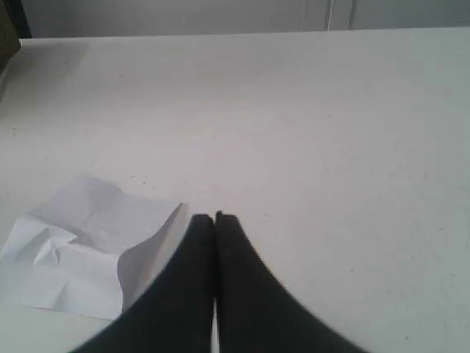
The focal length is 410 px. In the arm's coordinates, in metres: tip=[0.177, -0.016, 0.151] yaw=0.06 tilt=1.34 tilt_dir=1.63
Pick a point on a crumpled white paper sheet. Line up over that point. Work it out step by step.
Crumpled white paper sheet: pixel (77, 249)
Spot straight below the gripper: below the image
Offset right in the image ≈ -0.095 m
Offset up in the image ≈ 0.120 m
Image right, in the arm's axes = (cos(yaw), sin(yaw)) = (cos(0.06), sin(0.06)) = (0.998, 0.060)
Image up, in the arm's axes = (-sin(yaw), cos(yaw)) = (-0.060, 0.998)
Move = offset right × image right + offset up × image up = -0.095 × (0.998, 0.060) + 0.120 × (-0.060, 0.998) = (-0.102, 0.114) m
New position = tip + move = (0.177, -0.016) + (-0.102, 0.114) = (0.075, 0.098) m
Length of the move = √((-0.102)² + 0.114²) = 0.153 m
Lined up before the move (within 0.02 m)? 0.153 ≥ 0.02, so no
